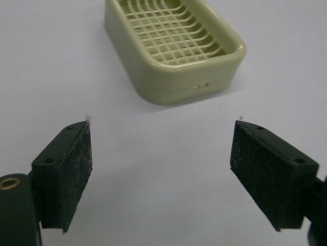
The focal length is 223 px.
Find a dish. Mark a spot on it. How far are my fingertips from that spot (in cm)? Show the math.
Where the fingertips would meet: at (157, 138), depth ≈ 11.4 cm
Dish: at (174, 48), depth ≈ 19.0 cm
Ahead = object depth − fingertip depth = 19.0 − 11.4 = 7.6 cm
Right of the fingertips ≈ 2.1 cm
Down from the fingertips ≈ -7.1 cm
Straight-line distance = √(ahead² + right² + down²) = √(7.6² + 2.1² + (-7.1)²) = 10.6 cm
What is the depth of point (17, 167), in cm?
13.2
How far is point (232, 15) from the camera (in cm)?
25.9
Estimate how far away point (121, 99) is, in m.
0.170
